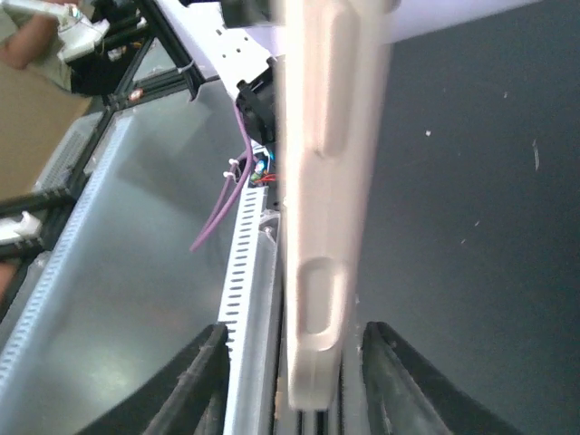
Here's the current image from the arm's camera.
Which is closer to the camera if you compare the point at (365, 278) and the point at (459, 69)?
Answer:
That's the point at (365, 278).
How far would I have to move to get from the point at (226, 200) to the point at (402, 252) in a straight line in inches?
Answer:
Somewhere around 11.0 in.
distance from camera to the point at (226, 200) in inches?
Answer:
I'd estimate 21.8 in.
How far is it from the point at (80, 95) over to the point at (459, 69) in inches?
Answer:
Straight line: 58.4 in.
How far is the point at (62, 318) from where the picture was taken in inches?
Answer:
It's about 21.2 in away.
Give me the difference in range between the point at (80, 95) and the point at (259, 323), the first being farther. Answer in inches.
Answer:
By about 41.3 in.
